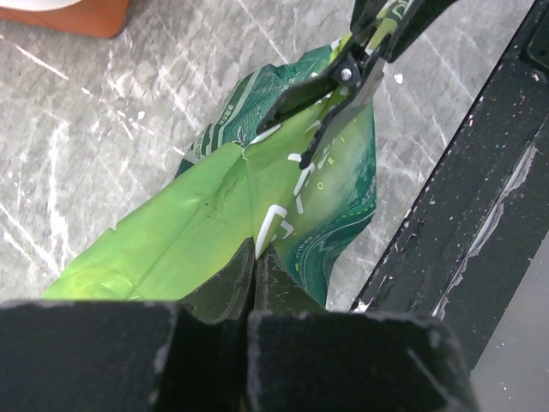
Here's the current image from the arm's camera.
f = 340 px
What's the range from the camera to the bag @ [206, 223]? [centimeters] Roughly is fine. 17
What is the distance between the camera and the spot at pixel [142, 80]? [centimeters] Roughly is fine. 31
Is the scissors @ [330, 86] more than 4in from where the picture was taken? yes
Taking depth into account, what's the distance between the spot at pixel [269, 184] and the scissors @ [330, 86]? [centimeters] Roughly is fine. 5
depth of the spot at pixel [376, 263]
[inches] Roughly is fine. 12
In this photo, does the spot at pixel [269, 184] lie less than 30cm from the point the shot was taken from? yes
